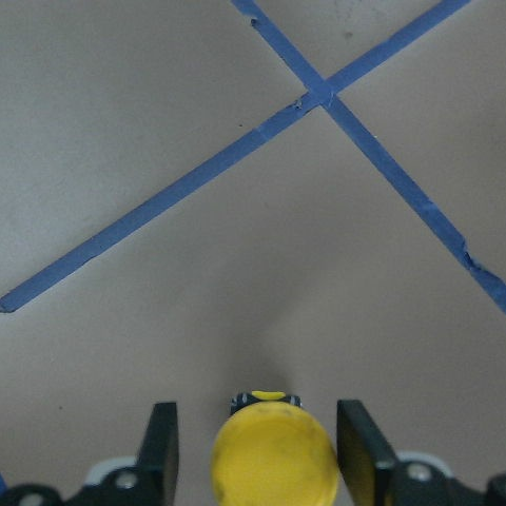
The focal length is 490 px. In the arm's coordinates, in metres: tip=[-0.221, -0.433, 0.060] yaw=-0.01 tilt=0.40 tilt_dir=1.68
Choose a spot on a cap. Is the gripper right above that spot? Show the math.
Cap: at (274, 460)
Where the gripper would land: (257, 432)
Gap right in the picture ~ 0.004 m
Gap up in the picture ~ -0.006 m
Picture right, in the arm's axes = (cos(yaw), sin(yaw)) = (cos(-0.01), sin(-0.01)) = (1.000, -0.010)
Picture up, in the arm's axes = (-sin(yaw), cos(yaw)) = (0.010, 1.000)
Move = gap right * picture right + gap up * picture up = 0.004 * (1.000, -0.010) + (-0.006) * (0.010, 1.000) = (0.004, -0.006) m
New position = tip + move = (-0.221, -0.433) + (0.004, -0.006) = (-0.217, -0.439) m
Length of the move = sqrt(0.004**2 + (-0.006)**2) = 0.007 m
Lined up (within 0.02 m)? 0.007 < 0.02, so yes
